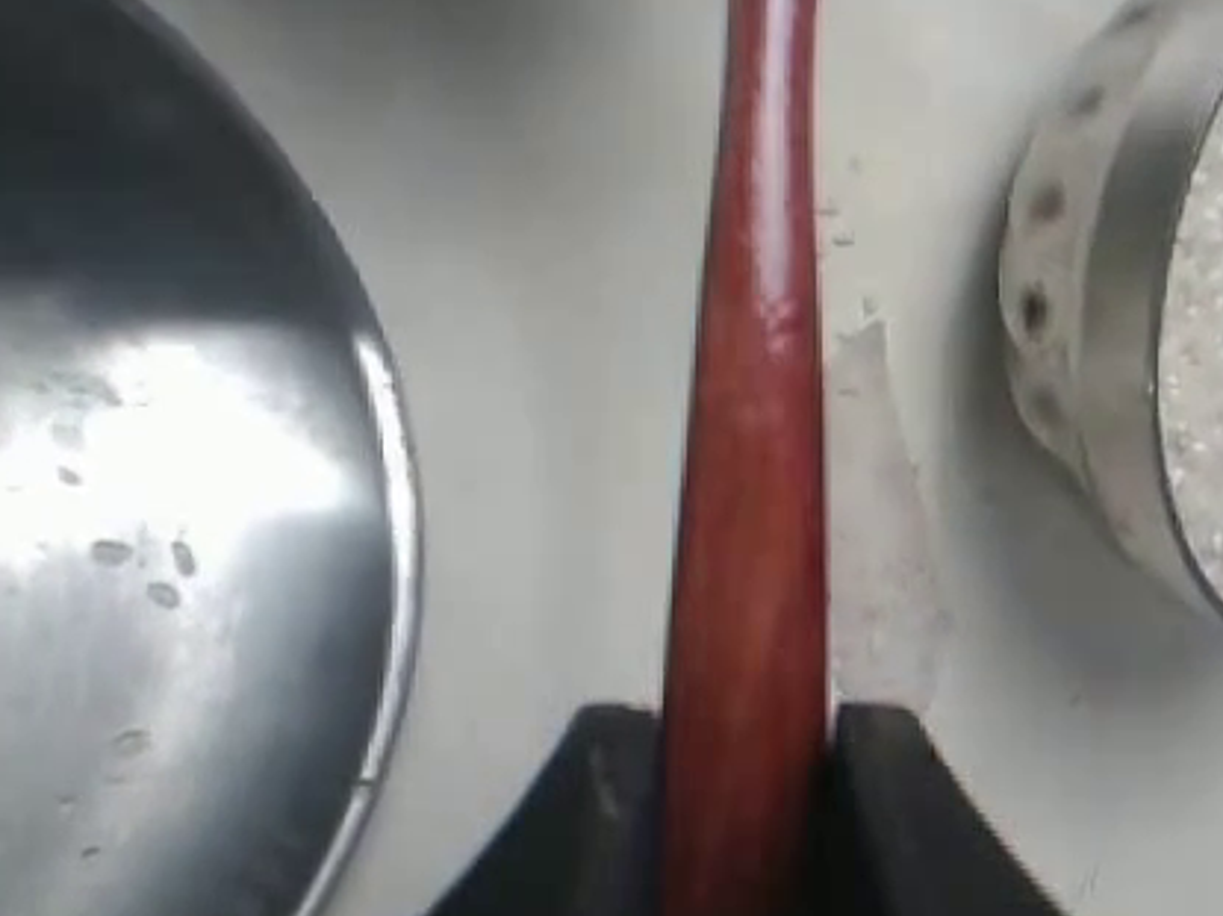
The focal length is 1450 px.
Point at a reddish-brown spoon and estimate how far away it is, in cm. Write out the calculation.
Position in the image: (744, 696)
Edge pixels: (692, 418), (821, 422)
Size in pixels = √((821 − 692)² + (422 − 418)²) = 129 px
Physical size ≈ 1.0 cm
Depth = focal length × physical size / size in pixels = 1450 × 1.0 / 129 = 11.2 cm
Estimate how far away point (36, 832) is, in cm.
20.2
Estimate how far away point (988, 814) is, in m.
0.316
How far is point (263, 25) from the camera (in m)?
0.198
